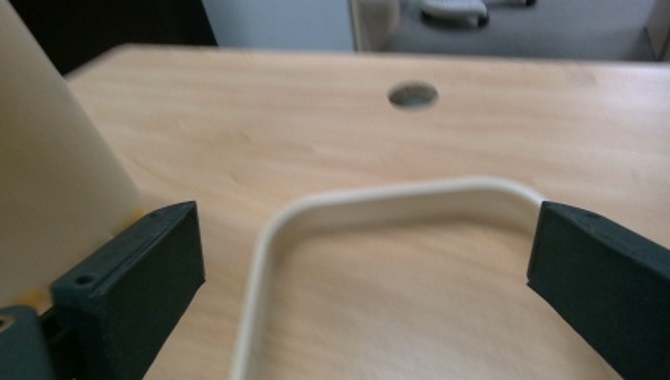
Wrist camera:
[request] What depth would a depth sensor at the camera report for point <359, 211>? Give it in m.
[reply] 0.246 metres
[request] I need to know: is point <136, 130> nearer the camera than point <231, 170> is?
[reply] nope
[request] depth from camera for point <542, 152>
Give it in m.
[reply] 0.262 metres
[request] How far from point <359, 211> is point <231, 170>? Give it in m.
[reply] 0.132 metres
